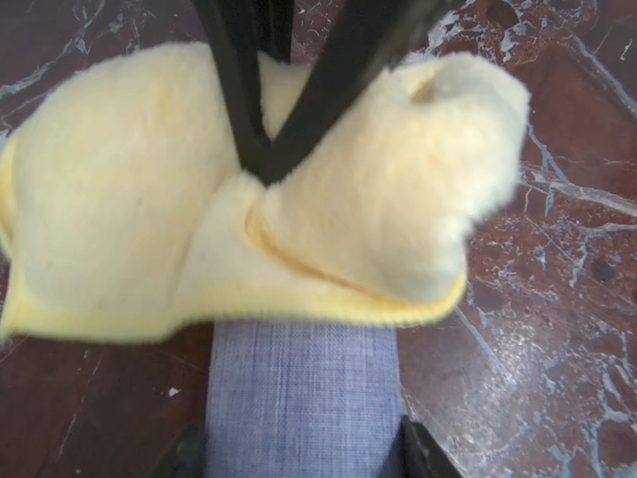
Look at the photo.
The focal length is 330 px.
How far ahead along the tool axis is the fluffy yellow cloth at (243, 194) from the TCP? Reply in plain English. The along-axis distance from the fingertips to the fluffy yellow cloth works out to 32mm.
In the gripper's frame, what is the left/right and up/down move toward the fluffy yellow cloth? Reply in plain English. In the wrist camera view, aligning the jaws with the fluffy yellow cloth takes a move of 18mm left and 60mm up.
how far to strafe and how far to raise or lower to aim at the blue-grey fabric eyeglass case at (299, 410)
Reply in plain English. The lateral and vertical move bringing the gripper in line with the blue-grey fabric eyeglass case is 1mm left and 15mm up.
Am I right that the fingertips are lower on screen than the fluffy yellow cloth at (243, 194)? Yes.
